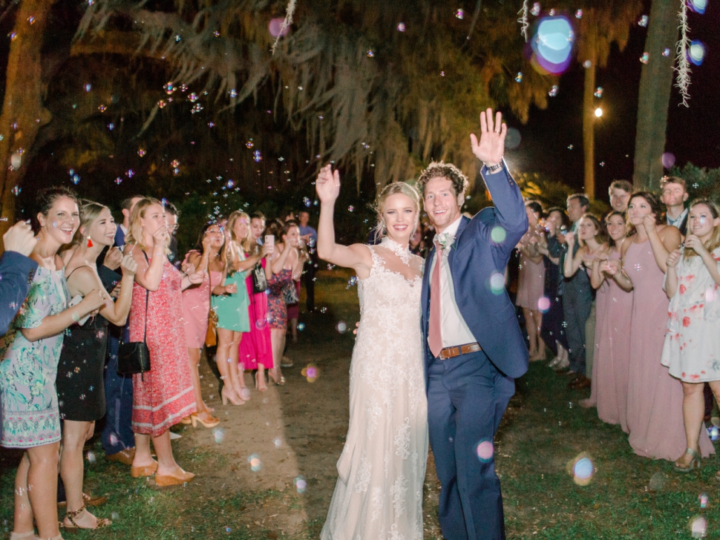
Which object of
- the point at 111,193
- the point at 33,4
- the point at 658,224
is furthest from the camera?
the point at 111,193

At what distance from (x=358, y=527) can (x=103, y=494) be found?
79.1 inches

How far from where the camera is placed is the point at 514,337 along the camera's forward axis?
2.93 meters

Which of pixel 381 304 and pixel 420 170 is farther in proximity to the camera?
pixel 420 170

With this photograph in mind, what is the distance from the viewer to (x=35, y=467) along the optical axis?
292cm

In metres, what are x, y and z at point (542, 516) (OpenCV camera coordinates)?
(1.15, 1.55, 3.54)

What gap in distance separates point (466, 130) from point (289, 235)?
13.0 ft

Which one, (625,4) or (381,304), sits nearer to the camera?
(381,304)

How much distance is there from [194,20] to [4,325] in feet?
21.8

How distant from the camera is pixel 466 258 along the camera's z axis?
292cm

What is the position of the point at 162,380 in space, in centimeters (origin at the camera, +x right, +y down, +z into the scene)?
(-140, 78, 399)

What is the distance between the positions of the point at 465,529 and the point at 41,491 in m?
2.24

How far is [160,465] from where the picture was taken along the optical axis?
13.3 feet

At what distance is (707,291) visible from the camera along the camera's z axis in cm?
401

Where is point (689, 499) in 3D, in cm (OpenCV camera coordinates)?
(216, 150, 369)

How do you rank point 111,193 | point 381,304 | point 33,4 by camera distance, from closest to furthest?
point 381,304, point 33,4, point 111,193

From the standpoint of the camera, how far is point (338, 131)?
916 centimetres

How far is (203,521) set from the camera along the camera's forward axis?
11.5 feet

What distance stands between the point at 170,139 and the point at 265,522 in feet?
31.4

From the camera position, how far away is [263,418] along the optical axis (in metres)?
5.42

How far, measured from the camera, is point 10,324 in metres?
2.67

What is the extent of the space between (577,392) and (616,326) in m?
1.33

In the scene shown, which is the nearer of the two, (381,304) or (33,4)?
(381,304)
